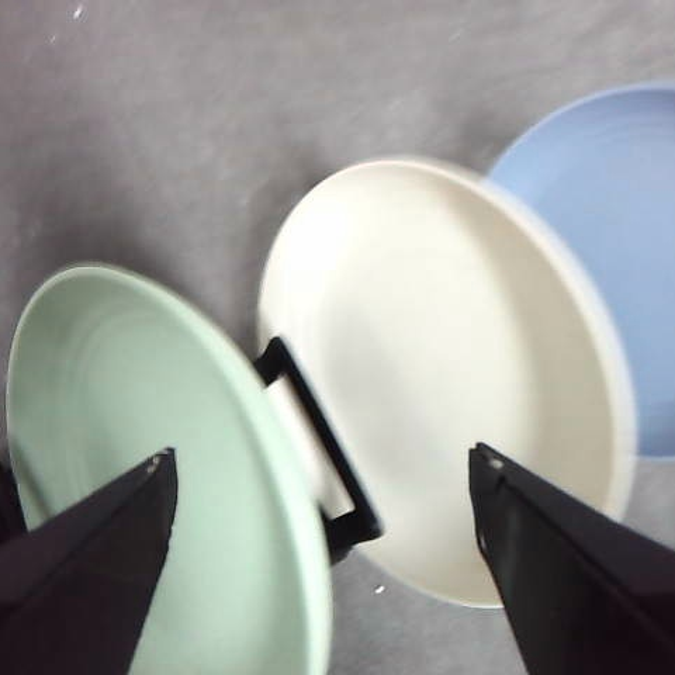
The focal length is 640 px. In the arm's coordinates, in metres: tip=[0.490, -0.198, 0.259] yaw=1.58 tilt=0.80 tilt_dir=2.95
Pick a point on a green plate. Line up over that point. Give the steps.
Green plate: at (121, 376)
Spot straight below the gripper: (274, 525)
Gap right in the picture ≈ -0.060 m
Gap up in the picture ≈ 0.070 m
Picture right, in the arm's axes = (cos(yaw), sin(yaw)) = (cos(1.58), sin(1.58)) = (-0.009, 1.000)
Picture up, in the arm's axes = (-sin(yaw), cos(yaw)) = (-1.000, -0.009)
Move = gap right × picture right + gap up × picture up = -0.060 × (-0.009, 1.000) + 0.070 × (-1.000, -0.009) = (-0.069, -0.061) m
New position = tip + move = (0.490, -0.198) + (-0.069, -0.061) = (0.421, -0.259) m
Distance to move = √((-0.069)² + (-0.061)²) = 0.092 m
Lined up to begin with (within 0.02 m)? 0.092 ≥ 0.02, so no
